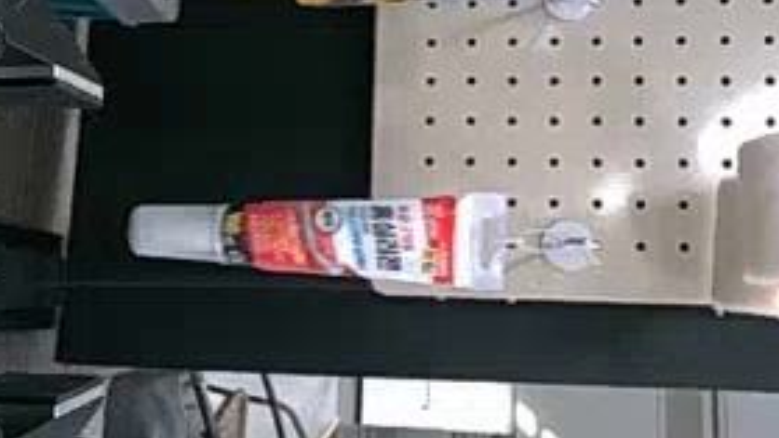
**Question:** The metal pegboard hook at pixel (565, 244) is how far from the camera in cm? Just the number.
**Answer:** 41.4

